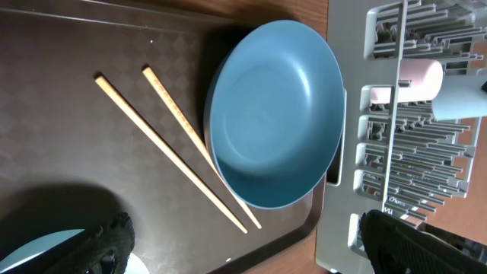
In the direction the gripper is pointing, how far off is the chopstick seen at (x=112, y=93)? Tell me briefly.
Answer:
Around 0.127 m to go.
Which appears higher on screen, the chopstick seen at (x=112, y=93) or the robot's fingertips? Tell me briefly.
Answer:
In the 2D image, the chopstick seen at (x=112, y=93) appears higher than the robot's fingertips.
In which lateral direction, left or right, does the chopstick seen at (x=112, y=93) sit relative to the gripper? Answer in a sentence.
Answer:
That's left.
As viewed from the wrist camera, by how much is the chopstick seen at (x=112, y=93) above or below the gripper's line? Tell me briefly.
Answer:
Just 0.015 m up.
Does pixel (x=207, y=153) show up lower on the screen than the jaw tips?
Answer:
No.
